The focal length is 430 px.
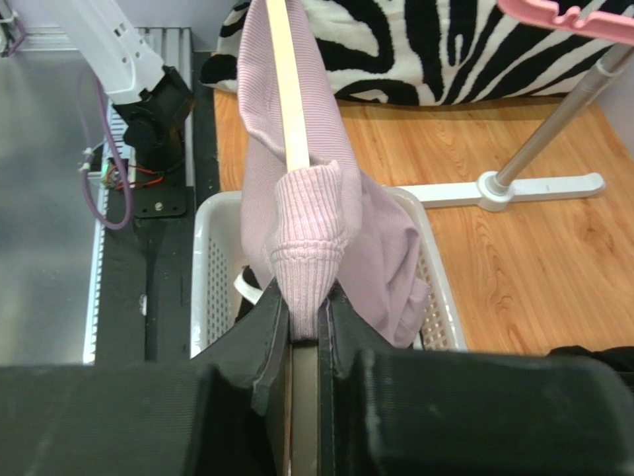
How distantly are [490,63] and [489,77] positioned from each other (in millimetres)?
25

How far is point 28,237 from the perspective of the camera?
1.758 ft

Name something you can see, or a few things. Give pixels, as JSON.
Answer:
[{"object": "empty pink hanger", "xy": [610, 30]}]

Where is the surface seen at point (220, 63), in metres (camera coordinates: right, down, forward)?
(-0.159, -0.288, 0.693)

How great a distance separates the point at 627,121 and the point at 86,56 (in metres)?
0.85

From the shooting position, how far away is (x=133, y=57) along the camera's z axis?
1.480 ft

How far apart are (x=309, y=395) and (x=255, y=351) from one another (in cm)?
3.6

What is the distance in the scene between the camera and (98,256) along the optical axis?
53.3cm

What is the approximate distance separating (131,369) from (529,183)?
28.64 inches

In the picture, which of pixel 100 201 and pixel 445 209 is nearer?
pixel 100 201

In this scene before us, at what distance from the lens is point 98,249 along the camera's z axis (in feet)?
1.77

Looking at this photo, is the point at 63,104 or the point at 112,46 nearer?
the point at 112,46

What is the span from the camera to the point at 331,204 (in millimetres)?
122

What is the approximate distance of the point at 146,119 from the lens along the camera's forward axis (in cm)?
49.1

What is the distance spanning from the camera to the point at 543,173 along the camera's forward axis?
70.8 cm

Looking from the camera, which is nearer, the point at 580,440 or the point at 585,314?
the point at 580,440

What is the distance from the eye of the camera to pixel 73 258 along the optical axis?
0.53m

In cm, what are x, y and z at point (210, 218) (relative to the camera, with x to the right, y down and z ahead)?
(-12.0, -2.2, 47.4)
